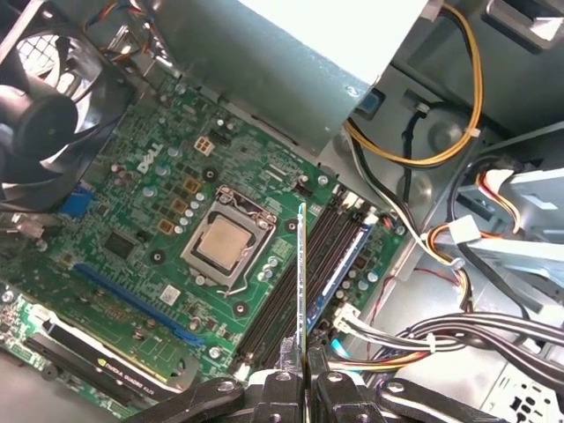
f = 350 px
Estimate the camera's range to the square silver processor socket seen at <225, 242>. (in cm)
26.6
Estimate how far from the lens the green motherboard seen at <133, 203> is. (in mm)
269
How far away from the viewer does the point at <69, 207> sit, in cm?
25.3
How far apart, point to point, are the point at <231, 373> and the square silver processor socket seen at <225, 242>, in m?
0.101
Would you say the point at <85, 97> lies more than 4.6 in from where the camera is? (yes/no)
yes
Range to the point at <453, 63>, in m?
0.245
